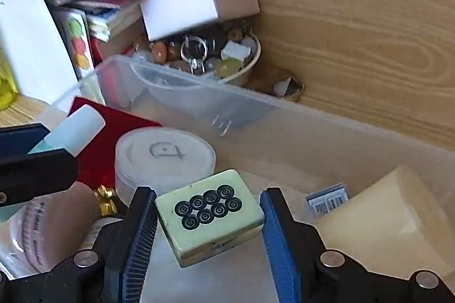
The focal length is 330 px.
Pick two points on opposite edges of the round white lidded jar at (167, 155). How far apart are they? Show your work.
True span ≈ 6.5 cm
Edge pixels: (114, 172), (208, 143)
Apparent span = √((208 − 114)² + (172 − 143)²) = 98 px
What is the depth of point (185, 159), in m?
0.202
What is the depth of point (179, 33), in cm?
25.5
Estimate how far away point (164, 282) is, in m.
0.132
